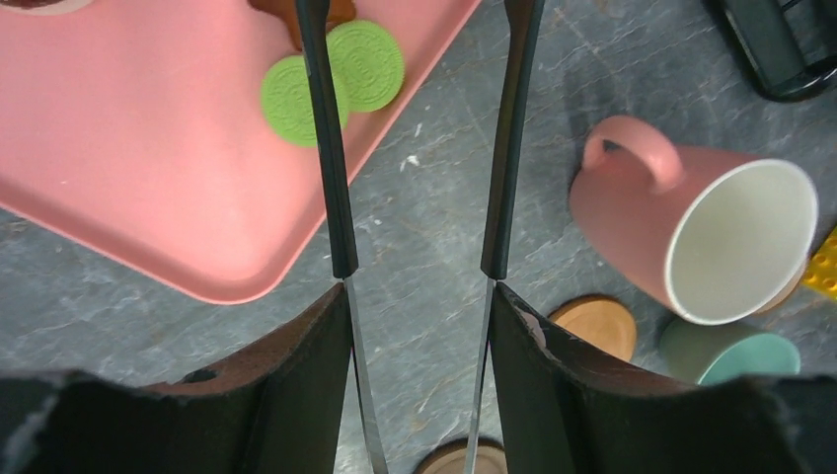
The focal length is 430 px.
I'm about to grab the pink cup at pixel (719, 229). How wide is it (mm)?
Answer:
~75 millimetres
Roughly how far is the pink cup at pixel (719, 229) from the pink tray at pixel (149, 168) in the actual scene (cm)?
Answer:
~30.5 centimetres
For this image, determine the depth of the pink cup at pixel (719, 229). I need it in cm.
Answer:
~23.4 centimetres
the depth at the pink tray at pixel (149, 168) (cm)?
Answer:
~21.5 centimetres
